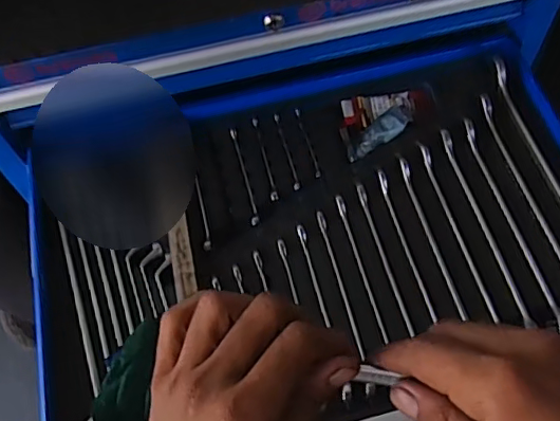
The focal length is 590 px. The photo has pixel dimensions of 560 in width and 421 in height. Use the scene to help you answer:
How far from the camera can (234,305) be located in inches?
11.86

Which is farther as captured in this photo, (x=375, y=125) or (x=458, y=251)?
(x=375, y=125)

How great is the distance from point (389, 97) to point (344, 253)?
0.22 m

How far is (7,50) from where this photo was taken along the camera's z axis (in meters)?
0.58

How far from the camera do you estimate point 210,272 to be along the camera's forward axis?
607 mm

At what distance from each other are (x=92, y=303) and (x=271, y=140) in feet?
0.89

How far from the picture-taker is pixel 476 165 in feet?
2.16

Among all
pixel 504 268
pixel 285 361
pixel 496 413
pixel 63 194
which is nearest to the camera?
pixel 496 413

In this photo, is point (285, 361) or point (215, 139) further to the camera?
point (215, 139)

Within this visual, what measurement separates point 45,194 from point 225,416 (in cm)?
47.6

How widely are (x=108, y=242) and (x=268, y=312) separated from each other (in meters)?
0.39

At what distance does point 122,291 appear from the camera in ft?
2.01

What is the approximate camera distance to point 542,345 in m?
0.24

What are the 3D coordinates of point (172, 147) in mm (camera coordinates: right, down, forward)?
(-128, -75, 702)

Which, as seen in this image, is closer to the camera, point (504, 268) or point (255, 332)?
point (255, 332)

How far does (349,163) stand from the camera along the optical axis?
0.68 m

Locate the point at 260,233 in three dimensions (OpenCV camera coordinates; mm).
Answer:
(-21, 24, 633)

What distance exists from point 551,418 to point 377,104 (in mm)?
537

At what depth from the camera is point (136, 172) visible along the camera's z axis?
685 mm

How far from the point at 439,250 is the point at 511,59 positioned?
0.27 m

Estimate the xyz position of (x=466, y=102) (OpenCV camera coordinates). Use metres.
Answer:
(0.217, -0.126, 0.687)

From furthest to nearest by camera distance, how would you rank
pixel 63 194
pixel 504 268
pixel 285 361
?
pixel 63 194
pixel 504 268
pixel 285 361

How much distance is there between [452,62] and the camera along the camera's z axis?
2.260ft
